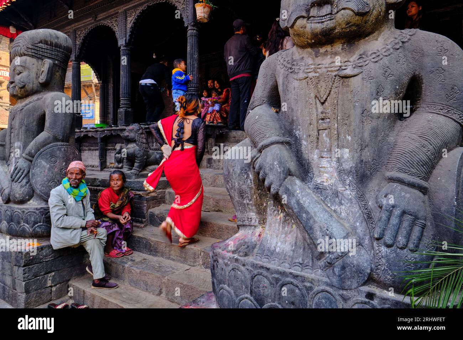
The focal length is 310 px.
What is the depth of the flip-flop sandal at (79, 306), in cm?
310.9
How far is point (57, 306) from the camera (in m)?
3.133
